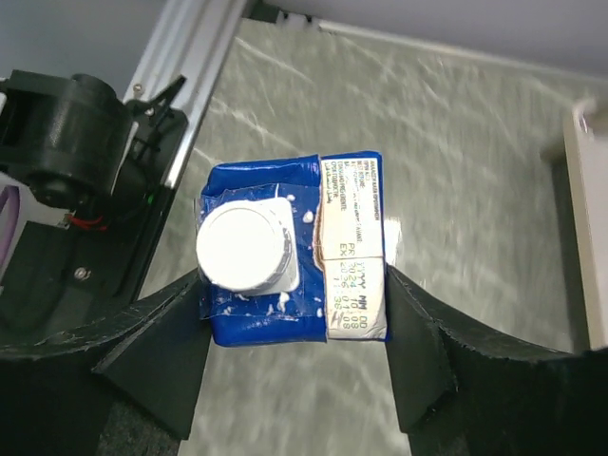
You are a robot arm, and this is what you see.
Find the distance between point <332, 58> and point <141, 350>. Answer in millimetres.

About 406 mm

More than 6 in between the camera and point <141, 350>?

No

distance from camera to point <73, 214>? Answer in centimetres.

About 36.5 cm

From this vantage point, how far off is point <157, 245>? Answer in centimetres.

About 36.7 cm

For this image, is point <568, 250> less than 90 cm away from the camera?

Yes

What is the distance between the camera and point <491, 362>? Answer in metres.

About 0.054 m

